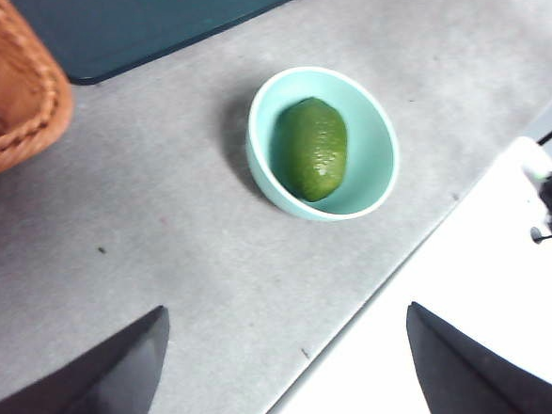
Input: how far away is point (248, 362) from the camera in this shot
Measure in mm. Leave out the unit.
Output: 296
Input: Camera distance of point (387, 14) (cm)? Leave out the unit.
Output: 46.2
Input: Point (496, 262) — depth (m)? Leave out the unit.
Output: 0.411
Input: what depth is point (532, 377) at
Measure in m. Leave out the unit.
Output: 0.080
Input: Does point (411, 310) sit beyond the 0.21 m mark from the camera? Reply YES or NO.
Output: NO
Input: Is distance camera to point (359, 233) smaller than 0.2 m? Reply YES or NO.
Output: NO
